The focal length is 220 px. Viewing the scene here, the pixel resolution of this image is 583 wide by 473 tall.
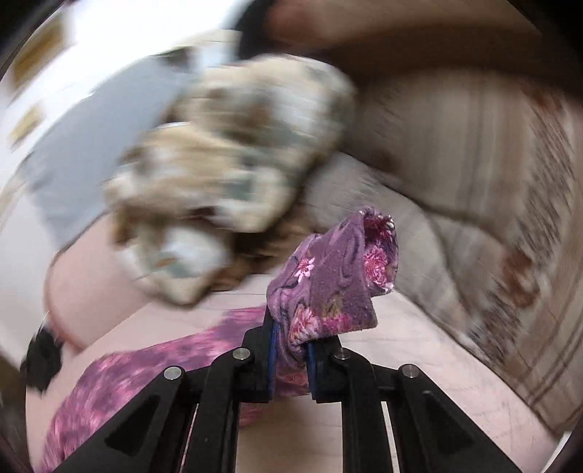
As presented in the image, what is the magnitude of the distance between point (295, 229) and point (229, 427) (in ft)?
1.165

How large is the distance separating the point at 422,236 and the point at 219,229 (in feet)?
0.933

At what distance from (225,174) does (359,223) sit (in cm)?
22.3

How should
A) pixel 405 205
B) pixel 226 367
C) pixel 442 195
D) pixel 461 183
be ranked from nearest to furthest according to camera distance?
1. pixel 226 367
2. pixel 461 183
3. pixel 442 195
4. pixel 405 205

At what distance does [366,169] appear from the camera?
34.6 centimetres

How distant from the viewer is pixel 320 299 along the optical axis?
0.084 meters

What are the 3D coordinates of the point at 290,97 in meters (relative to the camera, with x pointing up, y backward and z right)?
(0.218, -0.266, 0.002)

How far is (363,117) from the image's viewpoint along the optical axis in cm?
31.6

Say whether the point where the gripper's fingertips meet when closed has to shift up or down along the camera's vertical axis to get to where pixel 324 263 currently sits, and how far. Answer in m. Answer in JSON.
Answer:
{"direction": "up", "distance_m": 0.031}

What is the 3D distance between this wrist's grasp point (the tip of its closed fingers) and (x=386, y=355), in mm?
154

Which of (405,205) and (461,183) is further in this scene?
(405,205)

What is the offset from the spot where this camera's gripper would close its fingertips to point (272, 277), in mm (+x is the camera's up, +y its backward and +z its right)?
(-6, -225, -26)

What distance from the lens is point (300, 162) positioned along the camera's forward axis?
0.299 m

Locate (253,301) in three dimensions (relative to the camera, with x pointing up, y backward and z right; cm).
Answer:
(-7.7, -33.3, -5.4)

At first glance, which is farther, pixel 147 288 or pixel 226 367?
pixel 147 288

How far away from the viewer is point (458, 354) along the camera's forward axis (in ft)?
0.575

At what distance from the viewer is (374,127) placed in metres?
0.302

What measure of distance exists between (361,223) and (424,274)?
0.207 meters

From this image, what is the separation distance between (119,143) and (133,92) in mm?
147

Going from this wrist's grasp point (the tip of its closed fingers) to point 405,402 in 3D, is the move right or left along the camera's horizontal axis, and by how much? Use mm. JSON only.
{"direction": "right", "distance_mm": 34}

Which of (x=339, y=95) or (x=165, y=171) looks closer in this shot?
(x=165, y=171)

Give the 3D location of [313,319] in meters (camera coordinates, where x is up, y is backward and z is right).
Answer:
(-0.026, -0.082, 0.010)

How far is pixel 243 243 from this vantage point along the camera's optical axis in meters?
0.357

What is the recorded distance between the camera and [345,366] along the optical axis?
0.068 metres

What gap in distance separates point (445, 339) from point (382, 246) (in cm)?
20.1

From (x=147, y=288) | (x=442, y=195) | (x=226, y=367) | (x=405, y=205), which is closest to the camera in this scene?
(x=226, y=367)

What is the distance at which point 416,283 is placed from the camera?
238 millimetres
